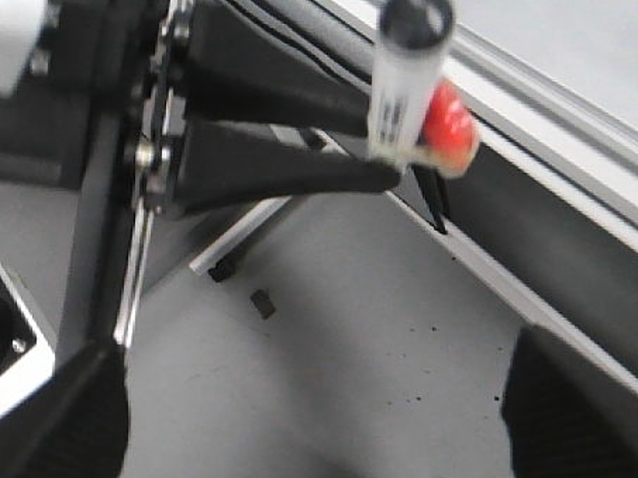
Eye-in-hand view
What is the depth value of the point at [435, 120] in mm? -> approx. 184mm
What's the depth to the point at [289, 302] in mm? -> approx. 1249mm
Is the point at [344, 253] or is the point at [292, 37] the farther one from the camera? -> the point at [344, 253]
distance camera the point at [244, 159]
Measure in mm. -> approx. 187mm
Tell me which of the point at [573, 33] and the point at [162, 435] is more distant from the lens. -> the point at [162, 435]
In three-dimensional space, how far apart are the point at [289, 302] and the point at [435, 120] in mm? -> approx. 1078mm
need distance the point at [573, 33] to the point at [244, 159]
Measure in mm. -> approx. 167mm
